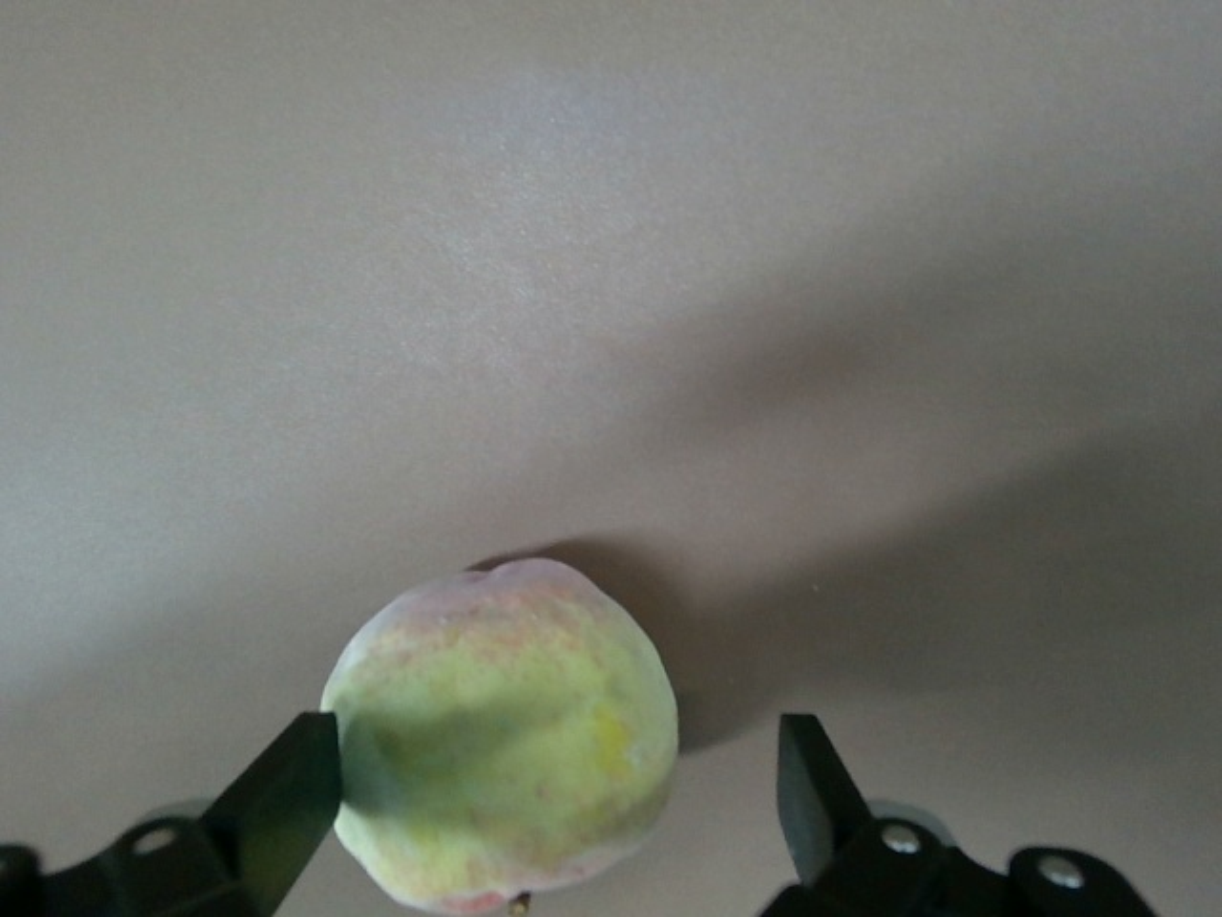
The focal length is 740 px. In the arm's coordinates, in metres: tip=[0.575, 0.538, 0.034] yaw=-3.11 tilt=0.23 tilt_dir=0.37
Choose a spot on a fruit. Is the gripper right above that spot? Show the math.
Fruit: at (503, 728)
Where the gripper would land: (567, 730)
Gap right in the image ≈ -0.007 m
Gap up in the image ≈ 0.012 m
Image right, in the arm's axes = (cos(yaw), sin(yaw)) = (cos(-3.11), sin(-3.11)) = (-1.000, -0.032)
Image up, in the arm's axes = (-sin(yaw), cos(yaw)) = (0.032, -1.000)
Move = gap right × image right + gap up × image up = -0.007 × (-1.000, -0.032) + 0.012 × (0.032, -1.000) = (0.007, -0.012) m
Target = tip + move = (0.575, 0.538) + (0.007, -0.012) = (0.582, 0.526) m
Distance to move = √(0.007² + (-0.012)²) = 0.014 m
Lined up (within 0.02 m)? 0.014 < 0.02, so yes
